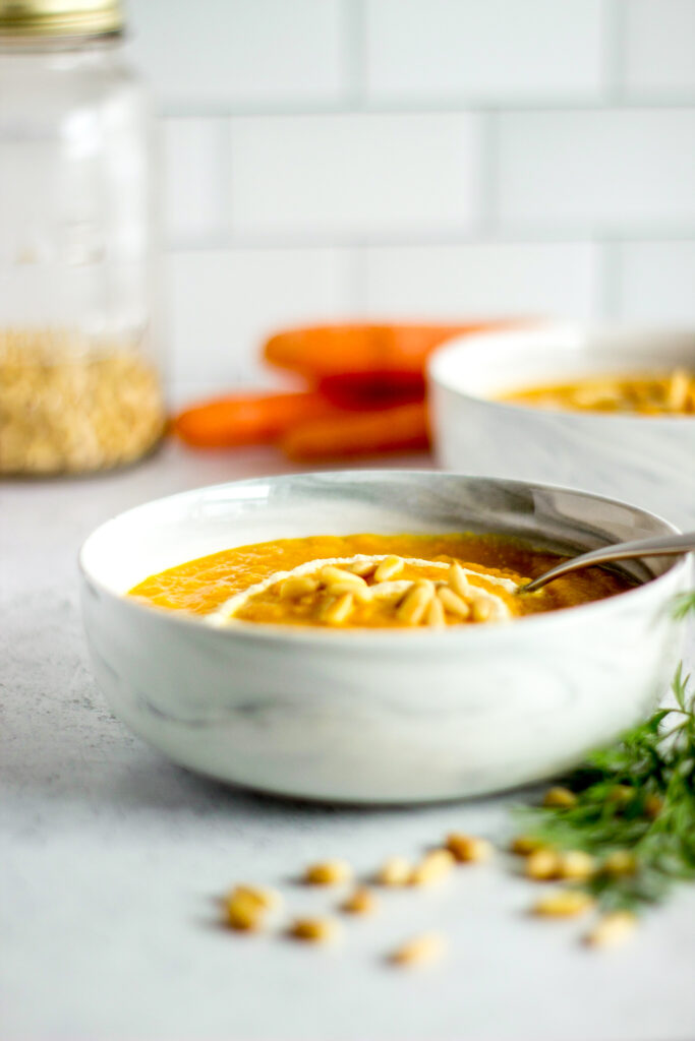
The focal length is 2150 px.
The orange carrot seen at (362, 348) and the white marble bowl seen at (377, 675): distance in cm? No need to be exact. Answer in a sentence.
My estimate is 36 cm.

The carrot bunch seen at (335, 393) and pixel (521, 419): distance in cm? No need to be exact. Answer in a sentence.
My estimate is 18 cm.

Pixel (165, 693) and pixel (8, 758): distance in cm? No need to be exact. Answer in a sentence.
My estimate is 8 cm.

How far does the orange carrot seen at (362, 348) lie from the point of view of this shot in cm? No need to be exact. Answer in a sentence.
The camera is 92 cm from the orange carrot seen at (362, 348).

